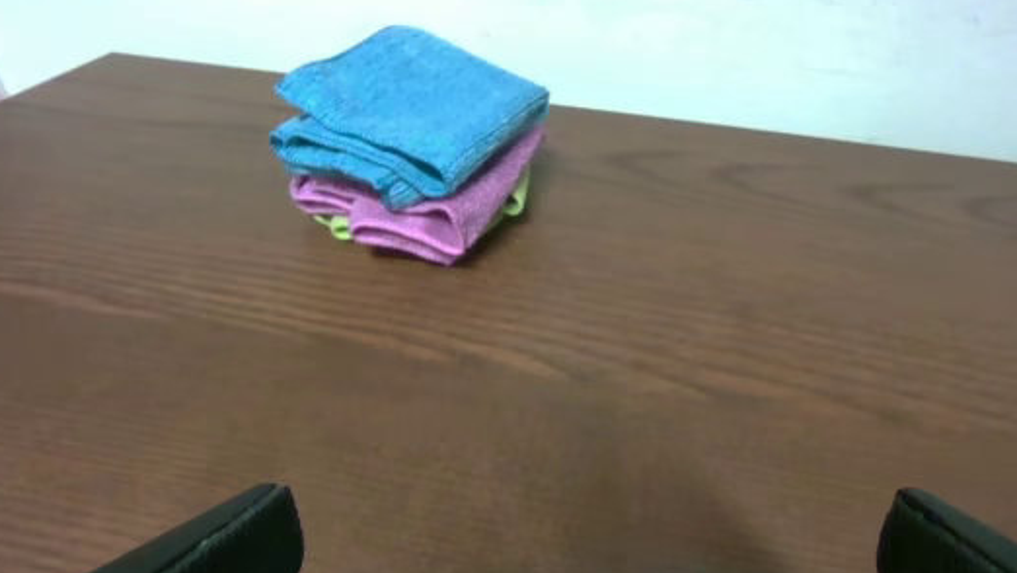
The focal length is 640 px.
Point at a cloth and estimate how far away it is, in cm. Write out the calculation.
Pixel: (414, 108)
Edge pixels: (288, 74), (494, 153)
Apparent size = sqrt((494 - 288)^2 + (153 - 74)^2) = 221 px
True size: about 13.0 cm
Depth = focal length * true size / apparent size = 640 * 13.0 / 221 = 37.6 cm
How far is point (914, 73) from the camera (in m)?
0.56
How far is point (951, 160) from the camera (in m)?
0.58
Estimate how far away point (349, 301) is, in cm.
36.4
